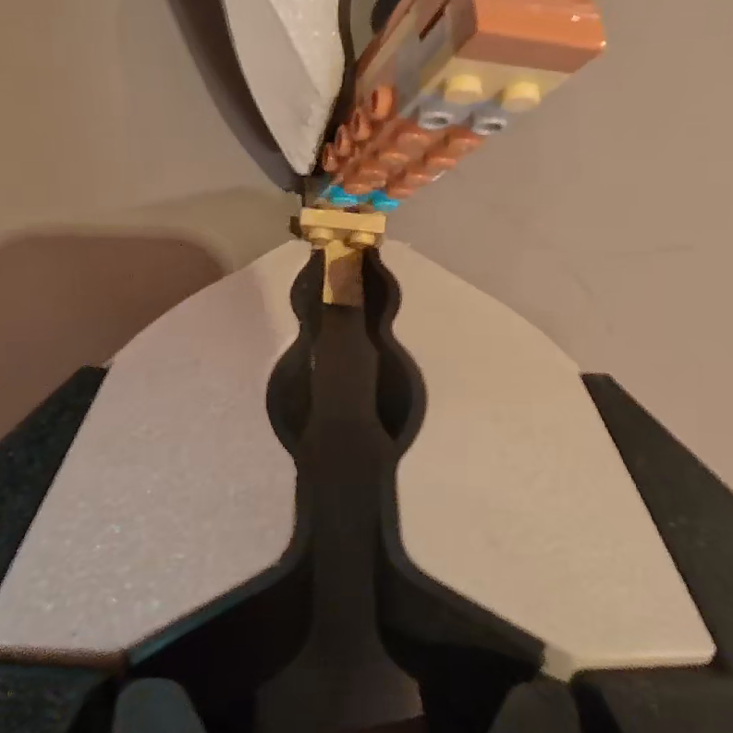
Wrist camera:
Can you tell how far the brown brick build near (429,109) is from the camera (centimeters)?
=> Maybe 9.3 cm.
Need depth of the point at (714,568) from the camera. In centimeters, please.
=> Approximately 7.4 cm.
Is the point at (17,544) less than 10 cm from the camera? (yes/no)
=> yes
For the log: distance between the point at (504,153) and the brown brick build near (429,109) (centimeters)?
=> approx 7.1 cm
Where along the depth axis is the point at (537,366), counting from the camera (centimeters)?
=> 9.8 cm or so.
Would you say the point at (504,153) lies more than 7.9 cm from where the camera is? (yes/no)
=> yes
